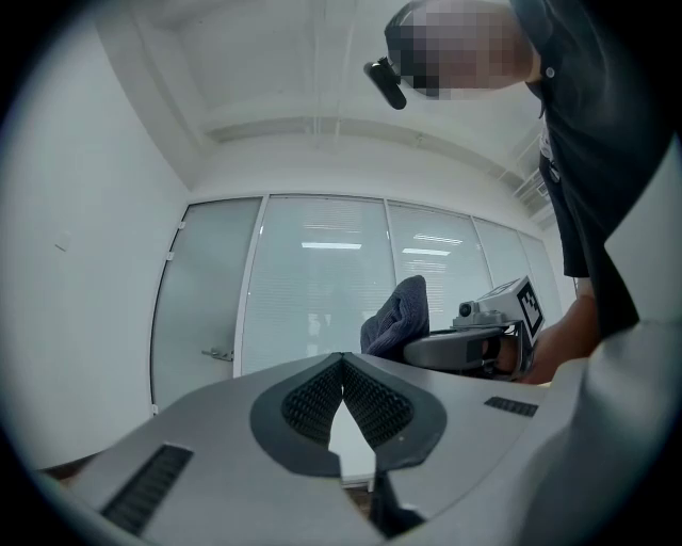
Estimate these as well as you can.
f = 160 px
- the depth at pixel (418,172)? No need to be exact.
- 62 inches.
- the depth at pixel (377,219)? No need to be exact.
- 52 inches.
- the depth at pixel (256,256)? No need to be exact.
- 44 inches.
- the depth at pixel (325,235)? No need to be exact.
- 48 inches.
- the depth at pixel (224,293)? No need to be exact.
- 40 inches.
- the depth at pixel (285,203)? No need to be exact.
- 51 inches.
